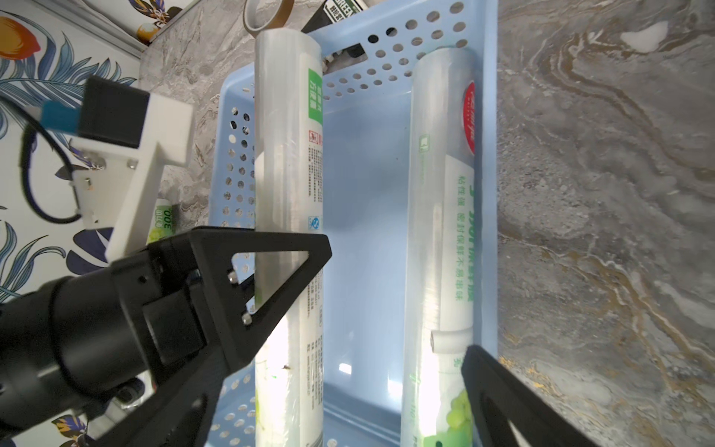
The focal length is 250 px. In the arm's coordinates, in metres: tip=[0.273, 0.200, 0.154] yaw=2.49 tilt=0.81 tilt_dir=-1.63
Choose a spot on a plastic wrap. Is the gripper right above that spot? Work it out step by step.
Plastic wrap: at (440, 200)
Where the gripper would land: (419, 319)
Error right in the picture ≈ 0.021 m
Error up in the picture ≈ 0.078 m
Picture right, in the arm's axes = (cos(yaw), sin(yaw)) = (cos(2.49), sin(2.49)) = (-0.795, 0.606)
Picture up, in the arm's axes = (-sin(yaw), cos(yaw)) = (-0.606, -0.795)
Move = error right · picture right + error up · picture up = 0.021 · (-0.795, 0.606) + 0.078 · (-0.606, -0.795) = (-0.064, -0.049) m
Goal = tip + move = (0.273, 0.200) + (-0.064, -0.049) = (0.209, 0.151) m
Length of the move = √((-0.064)² + (-0.049)²) = 0.081 m
Lined up (within 0.02 m)? 0.081 ≥ 0.02, so no
